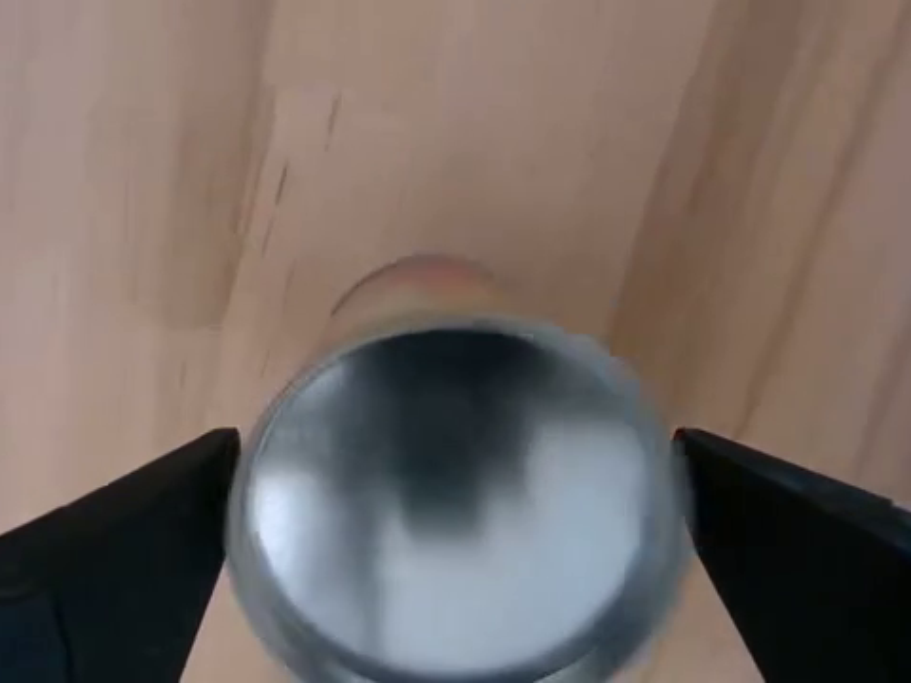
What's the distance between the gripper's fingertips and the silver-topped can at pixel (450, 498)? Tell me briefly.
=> Measured at the fingertips, my distance to the silver-topped can at pixel (450, 498) is 2.3 centimeters.
